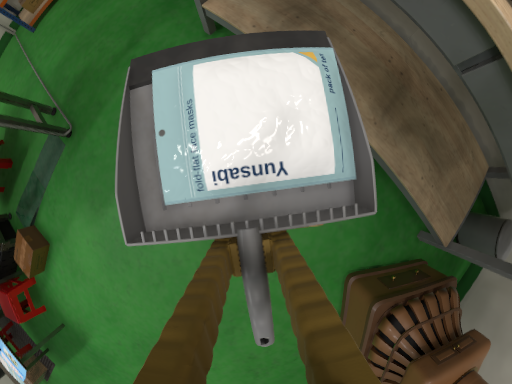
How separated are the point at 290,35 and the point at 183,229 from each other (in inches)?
9.91

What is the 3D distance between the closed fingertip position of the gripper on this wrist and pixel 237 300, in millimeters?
940

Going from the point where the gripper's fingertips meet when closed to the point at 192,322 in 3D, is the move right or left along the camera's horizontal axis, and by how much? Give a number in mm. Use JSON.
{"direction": "left", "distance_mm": 25}

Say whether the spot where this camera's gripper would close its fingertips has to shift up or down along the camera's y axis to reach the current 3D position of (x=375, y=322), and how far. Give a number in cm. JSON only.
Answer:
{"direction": "down", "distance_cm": 45.4}

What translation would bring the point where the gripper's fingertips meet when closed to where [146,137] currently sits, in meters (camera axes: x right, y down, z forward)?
(-0.117, -0.115, -0.001)

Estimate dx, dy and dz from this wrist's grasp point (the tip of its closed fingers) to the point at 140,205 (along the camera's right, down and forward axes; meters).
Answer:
(-0.126, -0.040, 0.005)

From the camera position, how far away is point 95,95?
0.93 m

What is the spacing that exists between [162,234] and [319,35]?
0.29 metres

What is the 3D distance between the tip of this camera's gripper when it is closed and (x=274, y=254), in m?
0.05

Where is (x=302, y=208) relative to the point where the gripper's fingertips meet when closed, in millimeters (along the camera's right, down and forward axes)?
(53, -37, 10)

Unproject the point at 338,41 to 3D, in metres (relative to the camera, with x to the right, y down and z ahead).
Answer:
(0.319, -0.582, 0.703)

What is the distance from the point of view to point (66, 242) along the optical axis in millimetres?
993

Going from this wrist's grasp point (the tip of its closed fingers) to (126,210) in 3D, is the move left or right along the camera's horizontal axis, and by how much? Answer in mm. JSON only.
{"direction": "left", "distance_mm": 125}

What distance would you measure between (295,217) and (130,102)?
0.738 ft

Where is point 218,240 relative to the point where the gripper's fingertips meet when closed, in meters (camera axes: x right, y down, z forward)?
(-0.032, -0.009, -0.016)

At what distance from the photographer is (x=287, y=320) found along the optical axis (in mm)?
1045

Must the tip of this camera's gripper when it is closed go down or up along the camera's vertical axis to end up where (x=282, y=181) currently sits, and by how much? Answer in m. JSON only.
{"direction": "up", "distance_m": 0.065}

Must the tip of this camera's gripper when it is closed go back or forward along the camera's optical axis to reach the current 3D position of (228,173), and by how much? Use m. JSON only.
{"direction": "back", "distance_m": 0.019}

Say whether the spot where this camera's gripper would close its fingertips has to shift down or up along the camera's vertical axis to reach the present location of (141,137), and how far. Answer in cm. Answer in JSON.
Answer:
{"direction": "up", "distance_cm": 11.6}

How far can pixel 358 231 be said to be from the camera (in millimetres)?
1014
